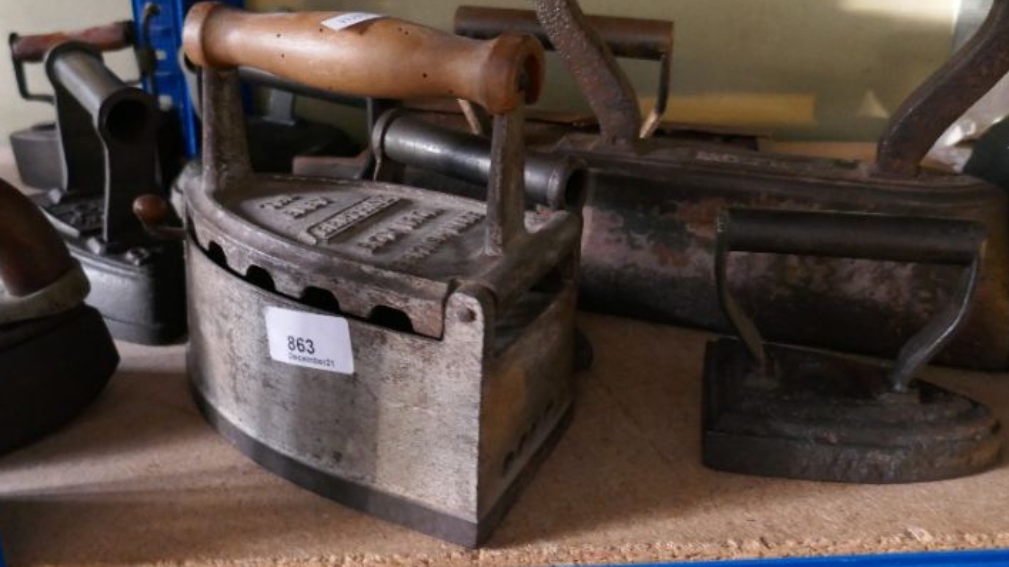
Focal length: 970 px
Tell me how far into the scene the wooden handled iron seen at 368,54 sits, measured from the camera. Report lengths in cm. A rough figure will do. Just the number.
33
